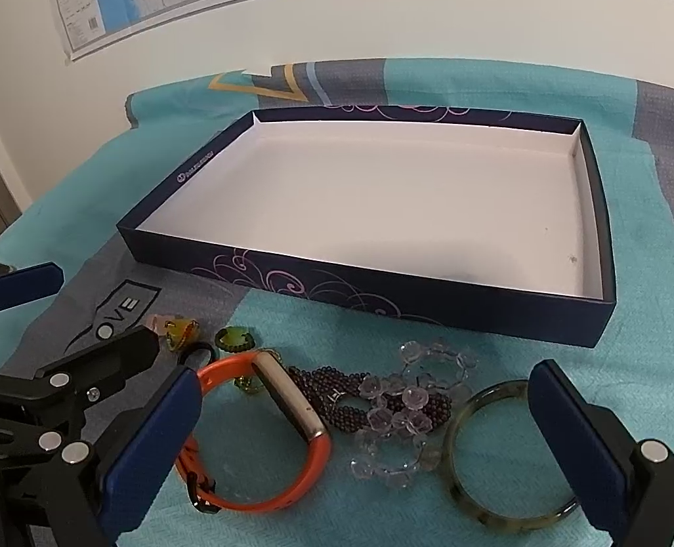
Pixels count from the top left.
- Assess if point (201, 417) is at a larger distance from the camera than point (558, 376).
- Yes
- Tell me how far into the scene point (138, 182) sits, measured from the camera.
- In camera coordinates, point (138, 182) has a depth of 37.8 cm.
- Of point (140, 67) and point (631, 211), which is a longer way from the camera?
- When point (140, 67) and point (631, 211) are compared by camera distance, the farther is point (140, 67).
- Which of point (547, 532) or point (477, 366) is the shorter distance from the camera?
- Between point (547, 532) and point (477, 366), the one closer to the camera is point (547, 532).
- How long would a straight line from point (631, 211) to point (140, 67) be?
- Taking depth into account, point (631, 211) and point (140, 67) are 66.3 cm apart.
